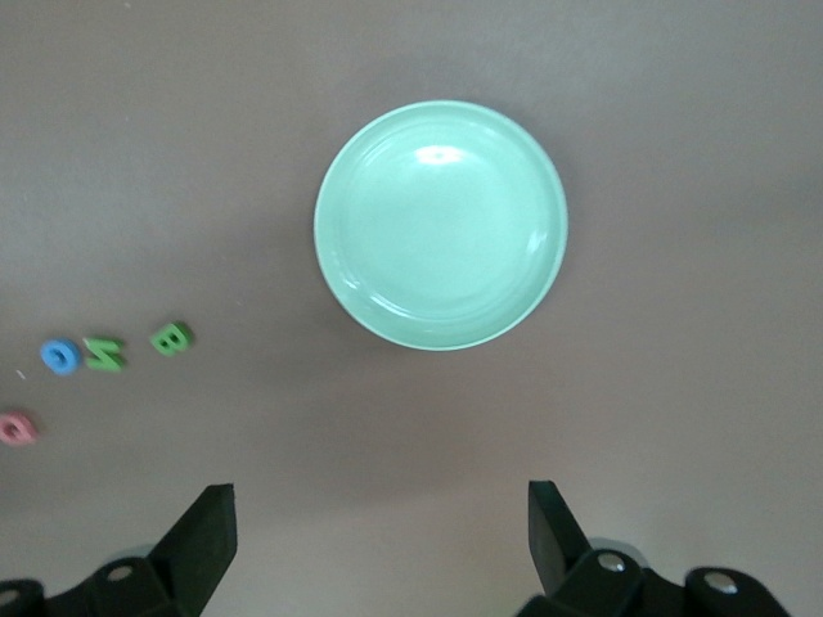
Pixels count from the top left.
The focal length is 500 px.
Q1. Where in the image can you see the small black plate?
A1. I can't answer that: there isn't a small black plate in the photo.

